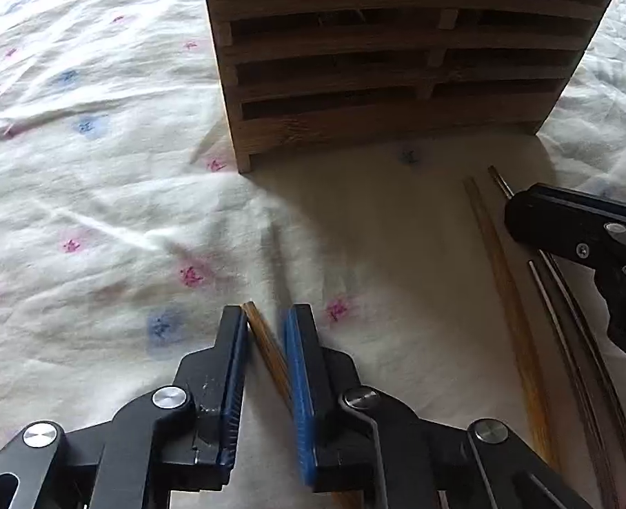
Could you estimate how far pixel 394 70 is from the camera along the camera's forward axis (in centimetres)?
12.5

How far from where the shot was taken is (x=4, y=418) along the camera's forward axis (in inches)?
4.11

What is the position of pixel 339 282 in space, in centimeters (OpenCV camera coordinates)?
(0.8, 0.9, 13.6)

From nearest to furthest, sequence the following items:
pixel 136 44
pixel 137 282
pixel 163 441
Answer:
pixel 163 441, pixel 137 282, pixel 136 44

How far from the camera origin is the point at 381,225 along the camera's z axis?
0.477 ft

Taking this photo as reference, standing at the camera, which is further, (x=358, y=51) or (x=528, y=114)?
(x=528, y=114)

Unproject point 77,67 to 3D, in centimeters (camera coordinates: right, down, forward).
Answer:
(-11.6, -9.2, 17.3)

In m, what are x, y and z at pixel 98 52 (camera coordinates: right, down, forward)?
(-0.108, -0.102, 0.179)

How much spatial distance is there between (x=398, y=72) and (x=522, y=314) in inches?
3.60

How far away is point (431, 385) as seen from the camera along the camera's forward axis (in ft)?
0.403

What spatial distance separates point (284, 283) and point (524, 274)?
0.086 meters

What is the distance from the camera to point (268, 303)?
0.131 metres

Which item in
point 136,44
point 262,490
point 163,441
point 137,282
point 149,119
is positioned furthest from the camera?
point 136,44

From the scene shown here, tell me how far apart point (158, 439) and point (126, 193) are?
10.1 centimetres

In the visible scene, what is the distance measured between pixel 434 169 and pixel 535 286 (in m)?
0.059

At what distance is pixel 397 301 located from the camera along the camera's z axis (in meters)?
0.134

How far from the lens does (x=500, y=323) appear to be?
0.132m

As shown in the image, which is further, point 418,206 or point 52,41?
point 52,41

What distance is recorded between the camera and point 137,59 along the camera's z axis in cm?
17.6

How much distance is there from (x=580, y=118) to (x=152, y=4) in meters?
0.242

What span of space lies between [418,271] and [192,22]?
16.6cm

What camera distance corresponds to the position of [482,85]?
14.2 centimetres

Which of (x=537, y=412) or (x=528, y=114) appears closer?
(x=537, y=412)
